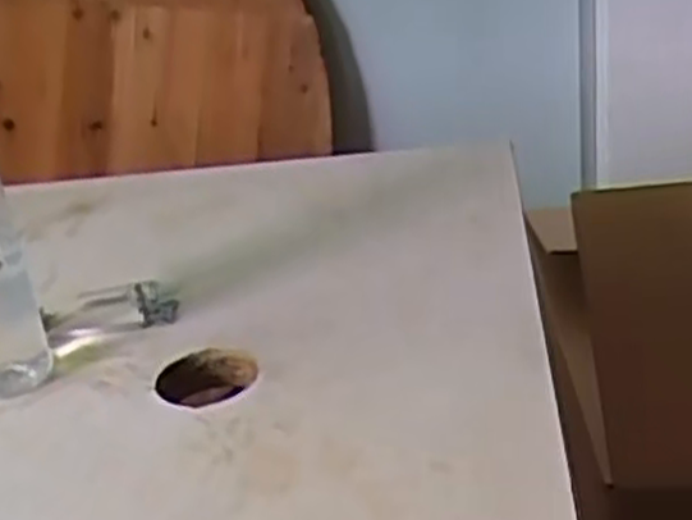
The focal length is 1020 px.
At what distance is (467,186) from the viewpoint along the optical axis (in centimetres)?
76.6

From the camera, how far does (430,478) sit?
0.477 meters

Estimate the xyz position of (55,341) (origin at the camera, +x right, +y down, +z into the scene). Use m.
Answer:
(-0.183, 0.051, 0.635)

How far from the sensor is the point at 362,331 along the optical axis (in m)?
0.589

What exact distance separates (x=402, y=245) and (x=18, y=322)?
25.4 cm

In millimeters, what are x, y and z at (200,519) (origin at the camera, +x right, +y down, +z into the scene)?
(-68, 121, 470)

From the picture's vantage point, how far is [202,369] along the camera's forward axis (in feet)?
1.979

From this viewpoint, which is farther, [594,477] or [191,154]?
[191,154]

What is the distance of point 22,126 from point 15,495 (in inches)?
42.46

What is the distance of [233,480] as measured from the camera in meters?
0.494

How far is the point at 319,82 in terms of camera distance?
1.518 metres

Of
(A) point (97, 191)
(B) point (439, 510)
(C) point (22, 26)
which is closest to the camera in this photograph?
(B) point (439, 510)

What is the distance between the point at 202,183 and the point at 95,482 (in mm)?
360

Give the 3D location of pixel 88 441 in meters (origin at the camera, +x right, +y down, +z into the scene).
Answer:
(-0.138, 0.097, 0.539)

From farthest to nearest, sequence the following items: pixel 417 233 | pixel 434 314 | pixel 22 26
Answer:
pixel 22 26
pixel 417 233
pixel 434 314

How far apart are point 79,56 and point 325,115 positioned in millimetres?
380

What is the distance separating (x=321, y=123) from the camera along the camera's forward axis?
1.598 m

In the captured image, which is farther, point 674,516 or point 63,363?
point 674,516

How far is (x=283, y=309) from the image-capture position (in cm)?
64.1

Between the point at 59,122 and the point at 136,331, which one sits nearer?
the point at 136,331

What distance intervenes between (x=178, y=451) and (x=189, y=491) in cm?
3.4

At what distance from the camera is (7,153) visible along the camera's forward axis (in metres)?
1.492

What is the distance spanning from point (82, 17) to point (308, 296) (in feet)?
3.116
